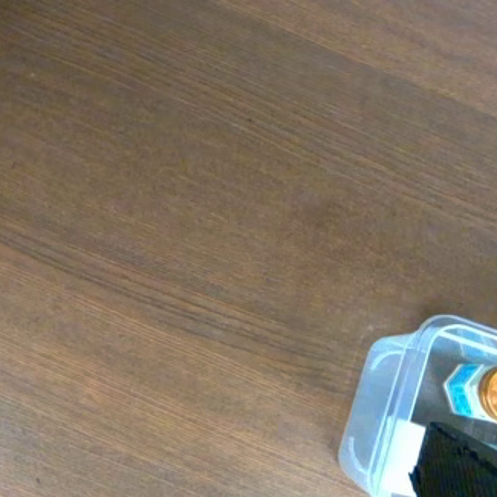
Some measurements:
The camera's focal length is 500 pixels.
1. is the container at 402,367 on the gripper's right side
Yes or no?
yes
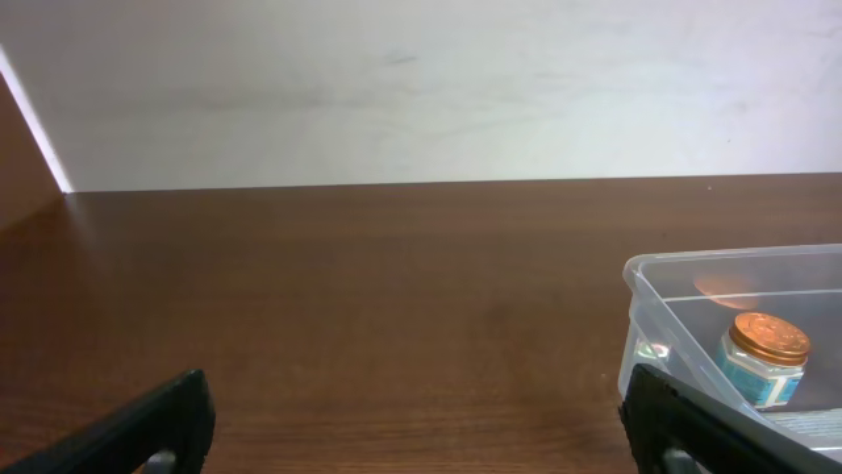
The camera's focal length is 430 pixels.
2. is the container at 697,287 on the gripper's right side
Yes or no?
yes
